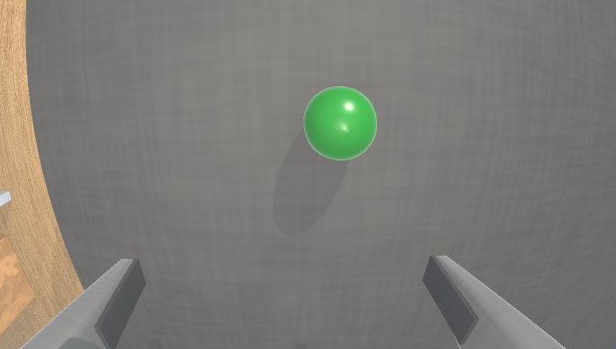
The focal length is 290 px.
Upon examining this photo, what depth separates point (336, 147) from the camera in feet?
0.375

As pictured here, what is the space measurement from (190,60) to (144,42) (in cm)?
2.8

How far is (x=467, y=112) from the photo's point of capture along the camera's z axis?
14.3 cm

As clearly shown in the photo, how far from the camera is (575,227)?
18.1 cm

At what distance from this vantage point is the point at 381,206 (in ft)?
0.519

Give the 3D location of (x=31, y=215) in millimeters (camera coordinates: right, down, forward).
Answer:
(-1168, 189, 834)

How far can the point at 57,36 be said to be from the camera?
11.1 cm

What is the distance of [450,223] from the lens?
0.166m

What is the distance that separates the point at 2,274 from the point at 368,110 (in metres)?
1.709

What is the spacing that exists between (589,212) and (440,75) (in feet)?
0.692

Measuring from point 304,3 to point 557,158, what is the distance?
0.645 feet

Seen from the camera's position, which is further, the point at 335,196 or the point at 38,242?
the point at 38,242

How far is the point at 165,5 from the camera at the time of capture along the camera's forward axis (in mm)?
115

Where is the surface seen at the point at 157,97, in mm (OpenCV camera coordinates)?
(-76, -39, 131)

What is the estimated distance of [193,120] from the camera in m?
0.136
